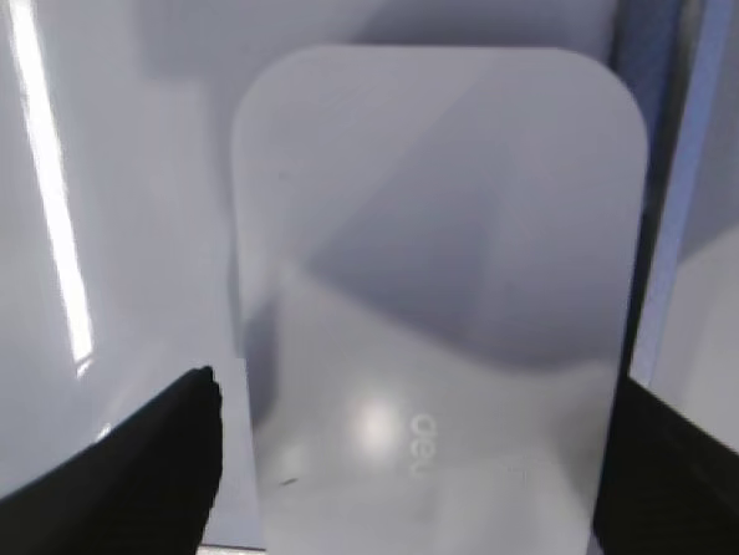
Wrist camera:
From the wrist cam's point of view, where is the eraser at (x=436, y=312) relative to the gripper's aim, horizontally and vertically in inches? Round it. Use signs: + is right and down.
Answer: [0, -1]
